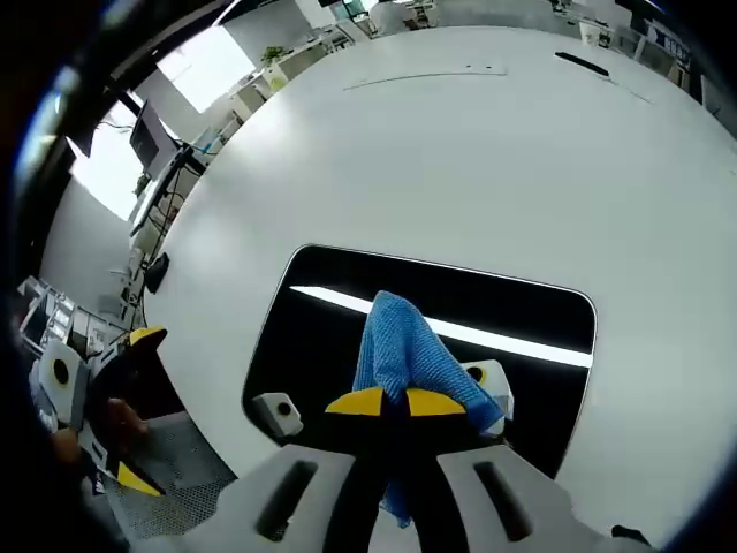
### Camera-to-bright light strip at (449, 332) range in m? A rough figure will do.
0.13

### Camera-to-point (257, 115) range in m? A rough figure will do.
0.56

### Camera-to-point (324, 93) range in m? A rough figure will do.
0.39

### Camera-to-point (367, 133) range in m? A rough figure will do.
0.25

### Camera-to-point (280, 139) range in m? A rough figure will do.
0.35

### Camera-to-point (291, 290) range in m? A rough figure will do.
0.19

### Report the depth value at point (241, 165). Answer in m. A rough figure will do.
0.38

